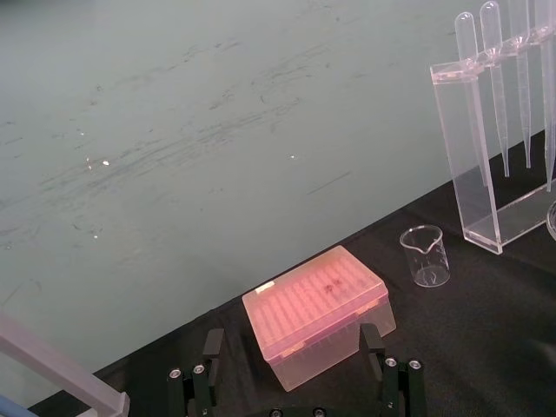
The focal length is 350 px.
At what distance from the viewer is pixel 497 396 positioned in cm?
22.2

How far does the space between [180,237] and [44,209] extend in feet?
0.75

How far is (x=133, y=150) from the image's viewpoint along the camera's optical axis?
58.6cm

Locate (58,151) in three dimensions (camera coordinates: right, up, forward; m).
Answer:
(-0.361, 0.093, 0.554)

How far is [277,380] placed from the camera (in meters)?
0.31

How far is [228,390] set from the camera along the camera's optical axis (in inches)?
12.89

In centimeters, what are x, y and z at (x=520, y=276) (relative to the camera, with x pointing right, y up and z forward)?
(20.7, -5.9, 29.5)

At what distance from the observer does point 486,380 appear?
0.23m

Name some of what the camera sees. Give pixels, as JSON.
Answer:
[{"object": "small beaker", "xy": [426, 255]}]

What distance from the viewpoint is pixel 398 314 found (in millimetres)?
324

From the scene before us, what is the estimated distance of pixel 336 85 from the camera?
0.66 metres

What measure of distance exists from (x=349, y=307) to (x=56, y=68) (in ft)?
1.81

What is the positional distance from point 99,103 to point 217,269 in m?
0.37

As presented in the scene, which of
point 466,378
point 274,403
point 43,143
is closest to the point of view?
point 466,378

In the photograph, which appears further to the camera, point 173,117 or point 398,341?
point 173,117

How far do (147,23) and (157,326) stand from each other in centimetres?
55.8

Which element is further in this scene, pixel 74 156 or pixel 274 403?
pixel 74 156

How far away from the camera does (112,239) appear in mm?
621
